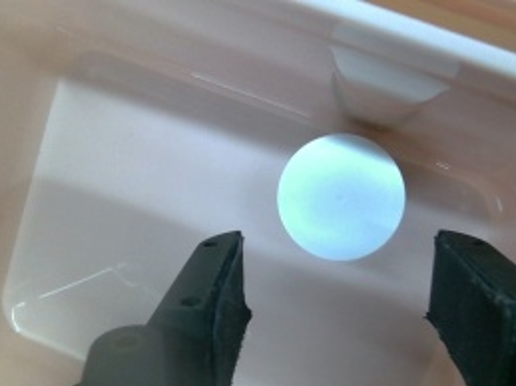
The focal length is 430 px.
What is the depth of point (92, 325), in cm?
21.0
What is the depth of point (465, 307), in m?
0.086
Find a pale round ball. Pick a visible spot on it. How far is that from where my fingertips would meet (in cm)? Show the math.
Where the fingertips would meet: pixel (334, 263), depth ≈ 11.2 cm
Pale round ball: pixel (339, 197), depth ≈ 13.6 cm
Forward = object depth - fingertip depth = 13.6 - 11.2 = 2.4 cm
Right of the fingertips ≈ 0.4 cm
Down from the fingertips ≈ -1.9 cm
Total distance = sqrt(forward^2 + right^2 + down^2) = sqrt(2.4^2 + 0.4^2 + (-1.9)^2) = 3.1 cm
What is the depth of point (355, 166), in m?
0.134
